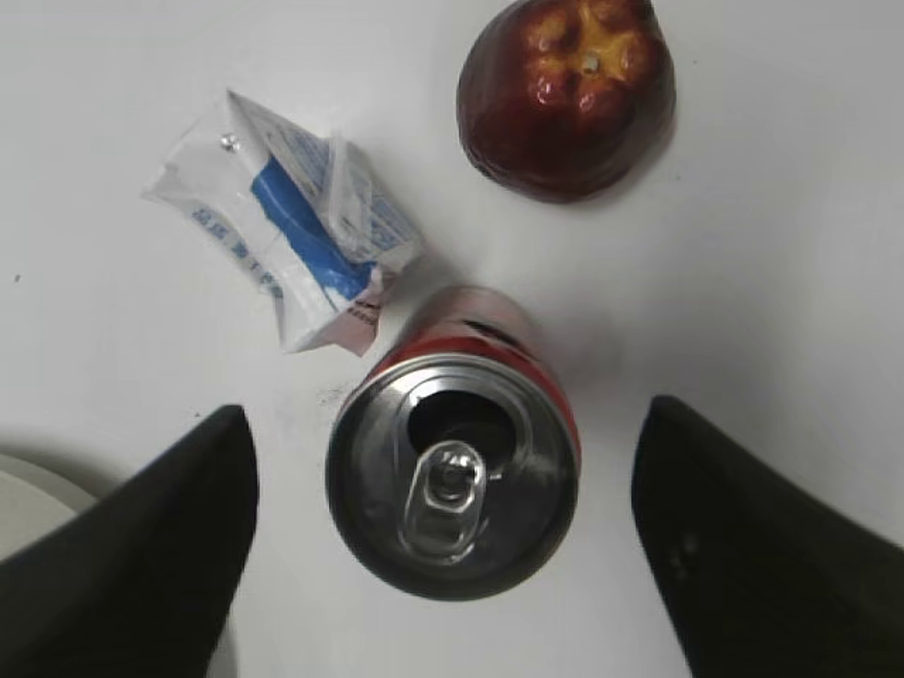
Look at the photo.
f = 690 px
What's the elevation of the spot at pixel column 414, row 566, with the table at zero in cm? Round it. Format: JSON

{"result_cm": 14}

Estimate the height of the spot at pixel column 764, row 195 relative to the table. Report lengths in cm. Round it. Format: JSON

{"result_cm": 0}

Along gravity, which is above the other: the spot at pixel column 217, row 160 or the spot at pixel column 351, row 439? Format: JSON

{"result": "spot at pixel column 351, row 439"}

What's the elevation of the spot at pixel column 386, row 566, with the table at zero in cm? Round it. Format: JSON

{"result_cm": 14}

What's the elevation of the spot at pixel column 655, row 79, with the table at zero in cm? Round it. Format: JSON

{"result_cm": 7}

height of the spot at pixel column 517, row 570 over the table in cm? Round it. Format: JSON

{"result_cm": 14}

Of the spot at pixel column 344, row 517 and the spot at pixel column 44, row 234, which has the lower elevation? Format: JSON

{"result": "spot at pixel column 44, row 234"}

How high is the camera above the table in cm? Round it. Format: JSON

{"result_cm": 28}

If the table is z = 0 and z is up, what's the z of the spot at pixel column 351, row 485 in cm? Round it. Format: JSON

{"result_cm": 14}

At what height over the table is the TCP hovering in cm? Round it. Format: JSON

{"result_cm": 16}

